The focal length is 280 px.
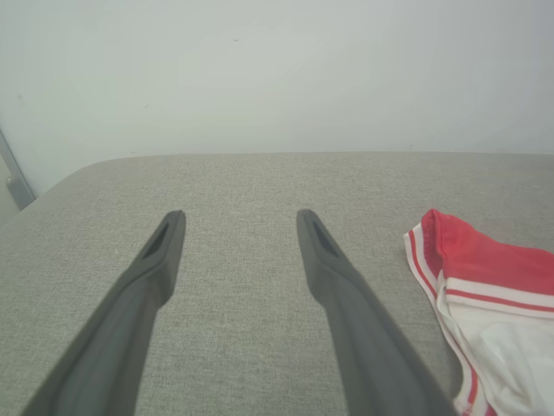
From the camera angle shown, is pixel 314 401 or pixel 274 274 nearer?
pixel 314 401

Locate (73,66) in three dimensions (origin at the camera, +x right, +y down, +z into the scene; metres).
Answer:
(-0.436, -0.303, 0.548)

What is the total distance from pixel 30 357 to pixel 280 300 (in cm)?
18.7

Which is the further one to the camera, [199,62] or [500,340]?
[199,62]

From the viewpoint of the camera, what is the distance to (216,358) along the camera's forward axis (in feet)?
0.618

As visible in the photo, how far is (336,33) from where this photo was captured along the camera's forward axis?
1.697 feet

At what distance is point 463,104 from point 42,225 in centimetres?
74.6

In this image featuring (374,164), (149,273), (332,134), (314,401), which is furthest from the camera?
(332,134)

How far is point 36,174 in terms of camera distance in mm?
706

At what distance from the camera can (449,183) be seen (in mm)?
364

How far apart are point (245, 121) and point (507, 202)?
0.469m

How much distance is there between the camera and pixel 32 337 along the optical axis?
0.195 m

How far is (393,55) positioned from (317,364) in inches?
21.94

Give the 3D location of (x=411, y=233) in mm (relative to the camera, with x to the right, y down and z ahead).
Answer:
(112, 21, 247)

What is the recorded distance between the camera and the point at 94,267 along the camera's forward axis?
0.822 feet

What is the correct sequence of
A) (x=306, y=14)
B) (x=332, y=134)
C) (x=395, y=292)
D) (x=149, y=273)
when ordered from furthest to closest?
(x=332, y=134) > (x=306, y=14) > (x=395, y=292) > (x=149, y=273)

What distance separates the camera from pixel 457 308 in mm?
208

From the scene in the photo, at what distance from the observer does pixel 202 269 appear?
24.6 cm

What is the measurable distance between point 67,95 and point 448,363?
0.789 metres

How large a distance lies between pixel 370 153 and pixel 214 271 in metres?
0.334

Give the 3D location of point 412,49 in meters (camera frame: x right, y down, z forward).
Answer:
(0.252, -0.296, 0.530)

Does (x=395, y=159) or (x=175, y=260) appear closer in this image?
(x=175, y=260)

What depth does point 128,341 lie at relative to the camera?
0.195 ft
